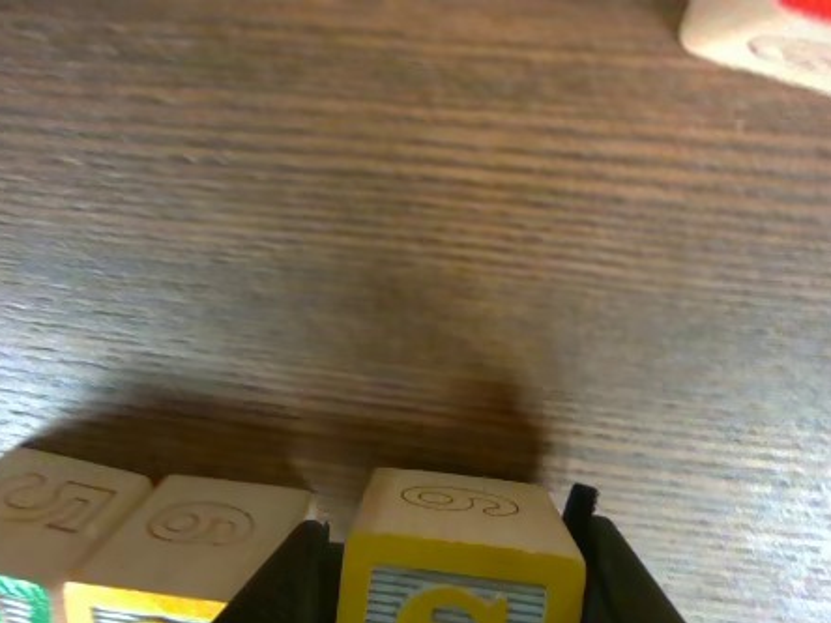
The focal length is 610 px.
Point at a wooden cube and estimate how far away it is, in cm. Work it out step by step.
Location: (463, 579)
Edge pixels: (343, 569), (582, 590)
Size in pixels = sqrt((582 - 343)**2 + (590 - 569)**2) = 240 px
True size ~ 2.8 cm
Depth = focal length * true size / size in pixels = 610 * 2.8 / 240 = 7.1 cm
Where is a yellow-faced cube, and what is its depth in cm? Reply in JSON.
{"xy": [158, 580], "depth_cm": 8.8}
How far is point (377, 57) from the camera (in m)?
0.09
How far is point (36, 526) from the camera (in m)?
0.10
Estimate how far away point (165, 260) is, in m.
0.11
